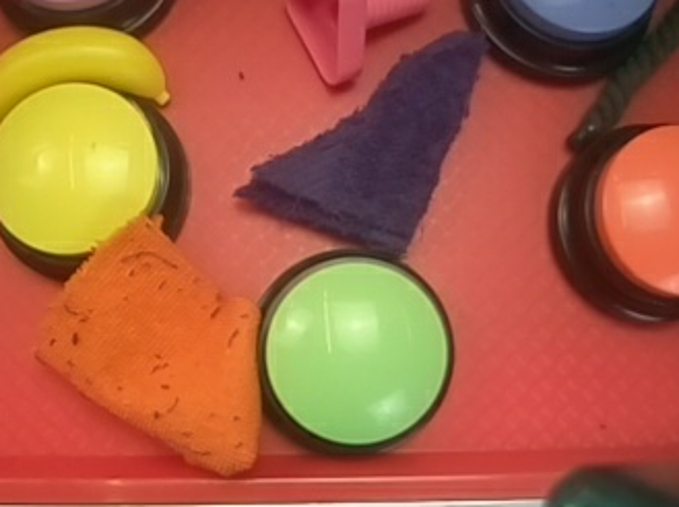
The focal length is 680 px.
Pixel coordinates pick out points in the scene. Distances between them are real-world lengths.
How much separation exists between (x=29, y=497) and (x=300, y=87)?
212 mm

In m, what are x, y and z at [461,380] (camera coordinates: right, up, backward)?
(0.053, -0.054, -0.293)

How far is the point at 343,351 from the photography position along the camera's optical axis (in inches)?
10.26

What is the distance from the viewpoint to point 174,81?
0.309 meters

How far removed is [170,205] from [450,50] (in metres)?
0.136

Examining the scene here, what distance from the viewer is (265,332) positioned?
264 millimetres

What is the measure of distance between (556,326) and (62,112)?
226mm

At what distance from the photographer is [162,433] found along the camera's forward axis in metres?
0.257

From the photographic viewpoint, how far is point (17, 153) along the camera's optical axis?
267mm

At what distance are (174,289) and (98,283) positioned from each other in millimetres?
29

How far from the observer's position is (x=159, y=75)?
0.298 metres

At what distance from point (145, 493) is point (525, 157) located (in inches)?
8.69

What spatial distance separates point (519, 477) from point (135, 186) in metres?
0.197

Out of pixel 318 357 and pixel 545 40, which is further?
pixel 545 40

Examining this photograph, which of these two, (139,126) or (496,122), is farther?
(496,122)

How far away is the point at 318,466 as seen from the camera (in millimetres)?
278

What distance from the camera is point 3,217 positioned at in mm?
265

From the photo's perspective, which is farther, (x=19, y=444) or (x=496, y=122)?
(x=496, y=122)

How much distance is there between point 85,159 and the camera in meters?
0.266

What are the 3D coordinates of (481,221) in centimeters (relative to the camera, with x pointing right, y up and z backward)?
(6.3, 1.4, -30.8)

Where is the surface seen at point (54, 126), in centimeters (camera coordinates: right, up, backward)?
(-11.3, 5.1, -26.9)
